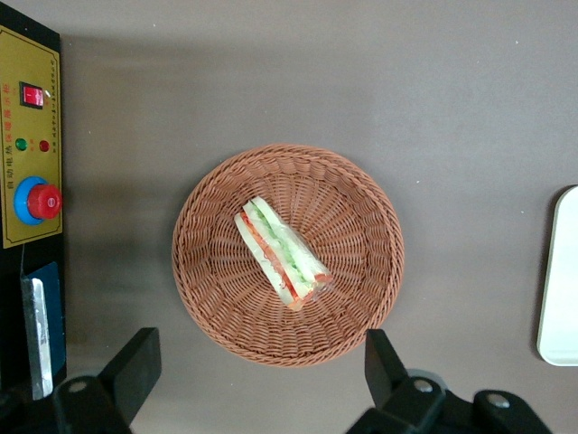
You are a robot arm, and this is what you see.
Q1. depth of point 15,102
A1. Roughly 37.9 cm

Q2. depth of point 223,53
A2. Roughly 45.0 cm

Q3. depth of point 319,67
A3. Roughly 44.9 cm

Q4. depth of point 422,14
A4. Roughly 43.4 cm

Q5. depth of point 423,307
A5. Roughly 50.8 cm

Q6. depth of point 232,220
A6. Roughly 47.8 cm

